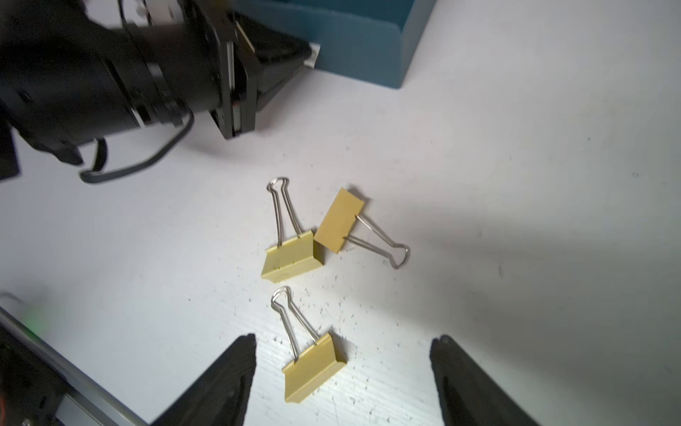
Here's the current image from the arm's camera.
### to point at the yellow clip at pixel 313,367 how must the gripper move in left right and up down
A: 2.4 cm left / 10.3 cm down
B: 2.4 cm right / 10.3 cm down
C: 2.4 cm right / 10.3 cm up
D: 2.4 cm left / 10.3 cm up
A: 2.4 cm left / 10.3 cm down

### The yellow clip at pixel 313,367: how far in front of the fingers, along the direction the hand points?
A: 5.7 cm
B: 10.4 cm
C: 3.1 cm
A: 5.7 cm

